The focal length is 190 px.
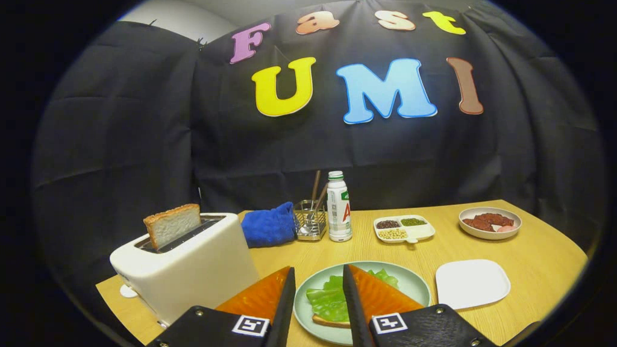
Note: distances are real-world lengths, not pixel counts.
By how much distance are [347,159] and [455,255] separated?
20.49 inches

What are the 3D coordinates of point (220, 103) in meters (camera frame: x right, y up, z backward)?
(-0.445, 0.405, -0.842)

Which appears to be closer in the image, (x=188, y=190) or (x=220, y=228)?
(x=220, y=228)

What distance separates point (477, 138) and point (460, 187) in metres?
0.244

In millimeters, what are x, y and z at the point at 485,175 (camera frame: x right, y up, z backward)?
(711, 8, -531)

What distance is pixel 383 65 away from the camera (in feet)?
1.980

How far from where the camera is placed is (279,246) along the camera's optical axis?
0.486 meters

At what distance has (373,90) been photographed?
63.6 centimetres

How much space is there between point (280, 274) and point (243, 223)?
16.71 inches

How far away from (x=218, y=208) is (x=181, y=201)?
21.0 cm

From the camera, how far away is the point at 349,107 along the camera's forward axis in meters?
0.679

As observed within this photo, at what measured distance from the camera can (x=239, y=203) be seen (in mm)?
887

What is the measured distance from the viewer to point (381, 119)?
2.118 feet

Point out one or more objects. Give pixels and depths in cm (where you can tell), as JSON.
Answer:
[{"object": "pale green plate", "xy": [411, 285], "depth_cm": 22.7}, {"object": "white square tray", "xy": [473, 283]}, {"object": "wooden table", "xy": [537, 255]}, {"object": "blue cloth", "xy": [270, 226], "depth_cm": 49.4}, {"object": "white bottle", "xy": [338, 206], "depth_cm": 46.5}, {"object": "leafy greens", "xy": [328, 300], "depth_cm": 22.2}]

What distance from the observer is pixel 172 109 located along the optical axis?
76.0cm

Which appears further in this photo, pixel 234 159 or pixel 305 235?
pixel 234 159

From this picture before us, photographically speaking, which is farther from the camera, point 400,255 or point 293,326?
point 400,255

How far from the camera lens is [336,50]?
66.0 cm
